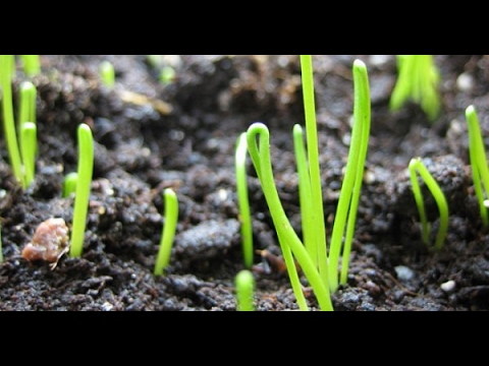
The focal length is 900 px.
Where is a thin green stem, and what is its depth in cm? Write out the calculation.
Position in the image: (313, 165)
Opposite edges: (305, 55), (323, 279)
Apparent size = sqrt((323 - 305)**2 + (279 - 55)**2) = 225 px
Actual size ~ 3.5 cm
Distance from the camera = focal length * actual size / apparent size = 900 * 3.5 / 225 = 14.0 cm
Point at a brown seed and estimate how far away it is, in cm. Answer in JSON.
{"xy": [48, 242], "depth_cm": 15.3}
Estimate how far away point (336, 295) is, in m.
0.150
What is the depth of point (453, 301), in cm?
14.9
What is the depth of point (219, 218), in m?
0.174
